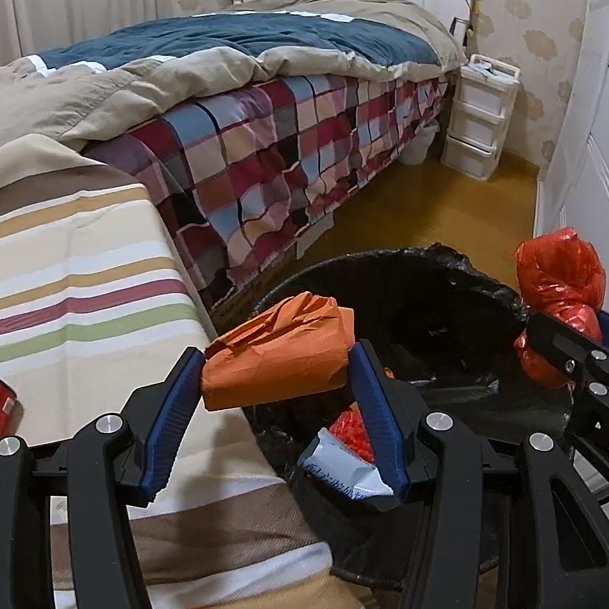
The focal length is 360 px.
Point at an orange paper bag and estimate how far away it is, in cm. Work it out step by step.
Pixel: (289, 352)
Edge pixels: (205, 364), (353, 334)
Size in the image = √((353 − 205)² + (364 − 334)²) = 151 px
Real size ≈ 4.9 cm
Depth = focal length × real size / size in the image = 360 × 4.9 / 151 = 11.7 cm
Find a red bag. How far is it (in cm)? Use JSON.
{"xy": [561, 275], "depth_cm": 12.8}
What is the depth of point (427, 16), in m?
1.264
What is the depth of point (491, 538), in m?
0.146
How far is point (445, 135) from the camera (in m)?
1.522
